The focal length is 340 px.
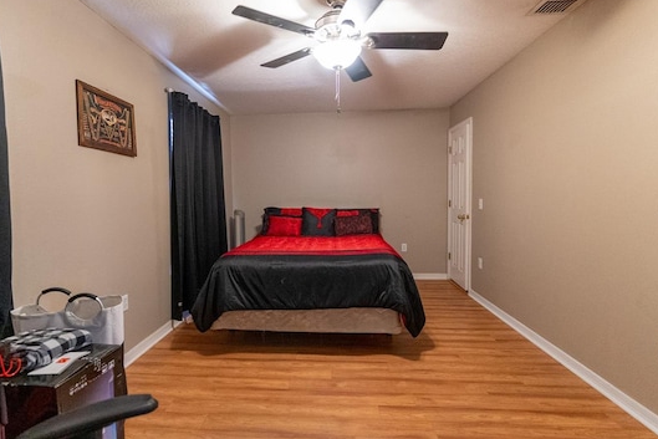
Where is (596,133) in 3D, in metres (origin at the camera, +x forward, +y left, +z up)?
(2.08, -1.53, 0.50)

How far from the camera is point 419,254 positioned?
4733 millimetres

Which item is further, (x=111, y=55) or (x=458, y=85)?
(x=458, y=85)

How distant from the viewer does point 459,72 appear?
3.24 meters

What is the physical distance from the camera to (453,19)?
227cm

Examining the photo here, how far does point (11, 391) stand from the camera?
1051 millimetres

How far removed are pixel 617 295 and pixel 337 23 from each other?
209cm

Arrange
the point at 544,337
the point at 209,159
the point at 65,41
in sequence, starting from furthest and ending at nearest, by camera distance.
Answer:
the point at 209,159
the point at 544,337
the point at 65,41

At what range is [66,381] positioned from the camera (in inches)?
42.9

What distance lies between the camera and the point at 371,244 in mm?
3278

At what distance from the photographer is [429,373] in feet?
7.37

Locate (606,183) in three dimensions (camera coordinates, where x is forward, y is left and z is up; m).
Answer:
(2.02, -1.53, 0.20)

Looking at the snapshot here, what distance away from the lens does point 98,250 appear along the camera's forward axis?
6.59 feet

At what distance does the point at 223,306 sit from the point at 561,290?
2.32m

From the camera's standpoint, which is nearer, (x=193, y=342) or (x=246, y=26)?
(x=246, y=26)

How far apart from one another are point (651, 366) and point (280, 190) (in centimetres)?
387

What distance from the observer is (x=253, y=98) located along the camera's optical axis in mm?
3875

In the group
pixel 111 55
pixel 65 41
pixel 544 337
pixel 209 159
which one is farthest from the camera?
pixel 209 159

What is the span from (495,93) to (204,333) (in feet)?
11.1

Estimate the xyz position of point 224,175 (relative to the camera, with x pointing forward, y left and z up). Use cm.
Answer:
(437, 137, 57)

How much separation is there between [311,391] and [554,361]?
5.45 feet

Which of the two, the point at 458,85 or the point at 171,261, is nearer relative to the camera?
the point at 171,261

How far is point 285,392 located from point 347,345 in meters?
0.77
